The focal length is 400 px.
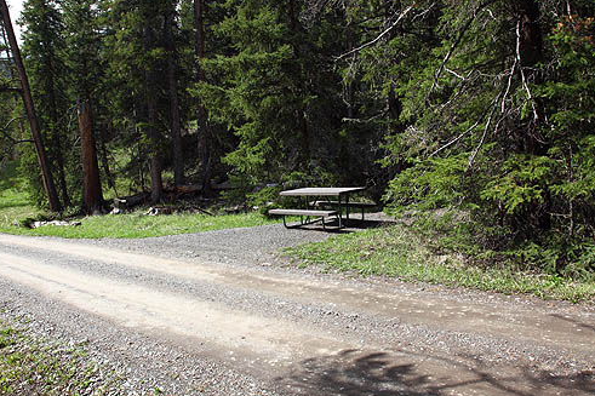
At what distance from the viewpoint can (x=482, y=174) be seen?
7260 mm

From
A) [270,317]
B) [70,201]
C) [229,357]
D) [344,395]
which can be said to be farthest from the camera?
[70,201]

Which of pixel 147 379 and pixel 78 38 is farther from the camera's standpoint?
pixel 78 38

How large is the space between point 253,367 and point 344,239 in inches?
253

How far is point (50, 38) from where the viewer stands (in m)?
20.0

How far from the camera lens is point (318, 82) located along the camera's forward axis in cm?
1494

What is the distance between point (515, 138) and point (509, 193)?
1.56m

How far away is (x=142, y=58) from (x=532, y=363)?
1891 cm

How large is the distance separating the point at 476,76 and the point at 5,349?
8241 millimetres

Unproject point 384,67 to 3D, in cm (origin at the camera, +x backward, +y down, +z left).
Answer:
(-1179, -373, -248)

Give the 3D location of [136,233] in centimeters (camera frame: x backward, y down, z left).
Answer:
(-1298, 115, 528)

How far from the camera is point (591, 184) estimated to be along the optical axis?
5814 mm

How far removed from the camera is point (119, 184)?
26.4 m

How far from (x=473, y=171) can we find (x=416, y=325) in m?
3.57

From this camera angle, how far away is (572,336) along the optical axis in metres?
4.28

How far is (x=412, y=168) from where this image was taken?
7891 millimetres

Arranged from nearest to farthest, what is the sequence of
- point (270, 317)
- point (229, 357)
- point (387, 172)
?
point (229, 357)
point (270, 317)
point (387, 172)

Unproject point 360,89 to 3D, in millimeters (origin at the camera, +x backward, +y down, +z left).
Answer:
(-17945, -4757, -2727)

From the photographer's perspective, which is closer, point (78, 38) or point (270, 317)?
point (270, 317)

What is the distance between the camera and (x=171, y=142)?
23.4m

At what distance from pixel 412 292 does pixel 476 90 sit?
4106 millimetres

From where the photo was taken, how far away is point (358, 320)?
5.00 m

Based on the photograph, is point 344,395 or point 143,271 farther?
point 143,271
